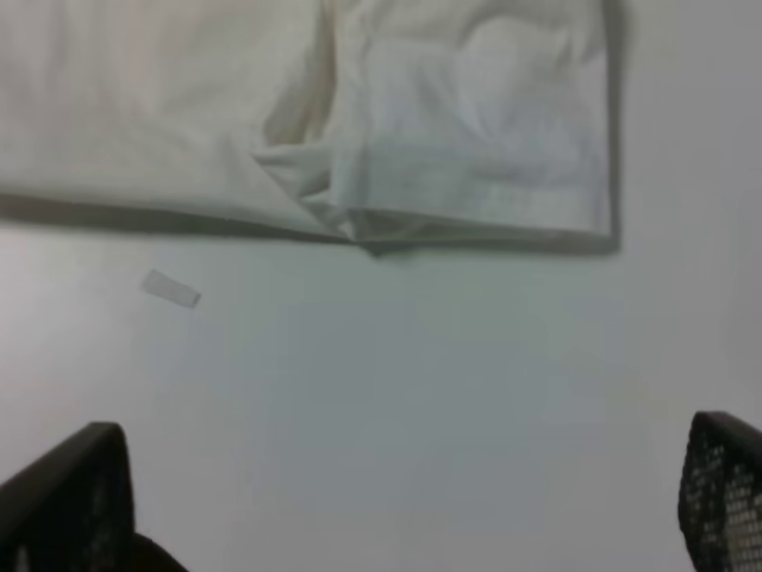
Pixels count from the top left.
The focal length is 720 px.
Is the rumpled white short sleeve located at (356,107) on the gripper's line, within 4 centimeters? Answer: Yes.
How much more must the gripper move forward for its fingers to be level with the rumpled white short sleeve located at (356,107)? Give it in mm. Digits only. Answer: 269
